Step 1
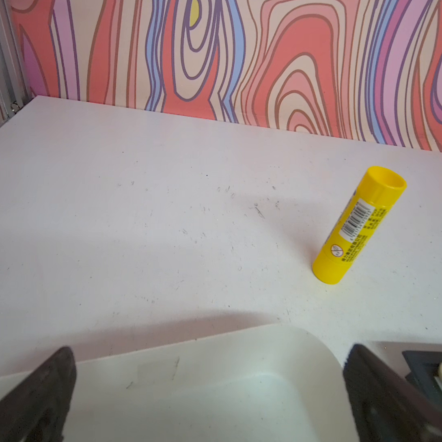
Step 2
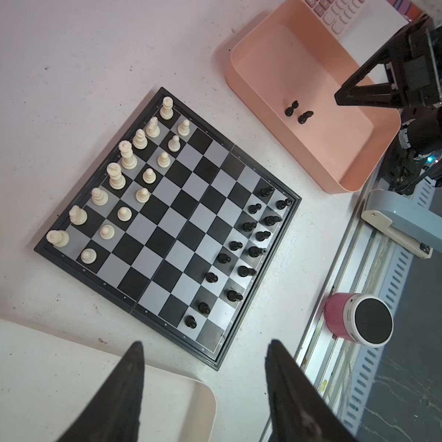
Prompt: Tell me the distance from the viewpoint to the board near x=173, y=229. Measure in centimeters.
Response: Seen from the camera, the board near x=173, y=229 lies at a depth of 31.2 centimetres.

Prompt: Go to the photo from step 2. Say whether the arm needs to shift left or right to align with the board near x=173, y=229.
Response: Relative to the gripper, the board near x=173, y=229 is on the left.

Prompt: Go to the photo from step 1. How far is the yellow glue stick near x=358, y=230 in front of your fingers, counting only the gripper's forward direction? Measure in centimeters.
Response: The gripper's remaining advance to be level with the yellow glue stick near x=358, y=230 is 10.7 centimetres.

